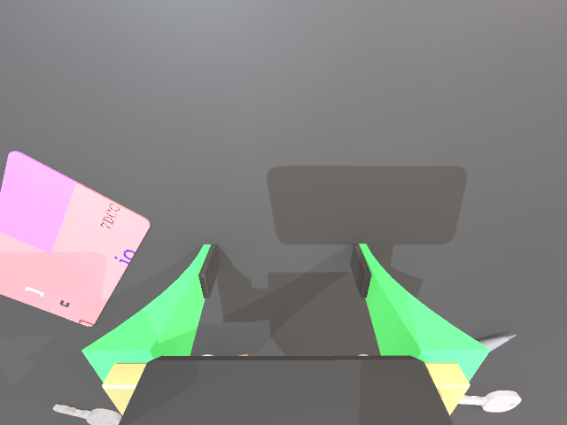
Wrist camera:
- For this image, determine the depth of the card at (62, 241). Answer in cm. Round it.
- about 11 cm
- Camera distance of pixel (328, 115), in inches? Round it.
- about 3 in
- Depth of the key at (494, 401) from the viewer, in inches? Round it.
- about 7 in
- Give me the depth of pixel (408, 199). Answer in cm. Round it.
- about 10 cm
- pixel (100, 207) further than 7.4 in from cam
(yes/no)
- no
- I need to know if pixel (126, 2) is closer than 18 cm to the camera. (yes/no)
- yes
